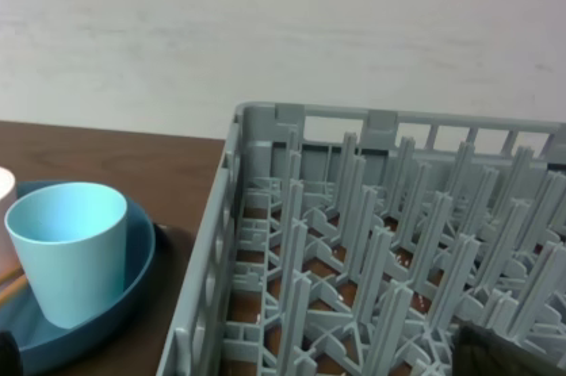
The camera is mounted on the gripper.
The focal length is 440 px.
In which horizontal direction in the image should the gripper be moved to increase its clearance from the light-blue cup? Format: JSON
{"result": "right"}
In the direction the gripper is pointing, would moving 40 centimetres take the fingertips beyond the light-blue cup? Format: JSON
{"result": true}
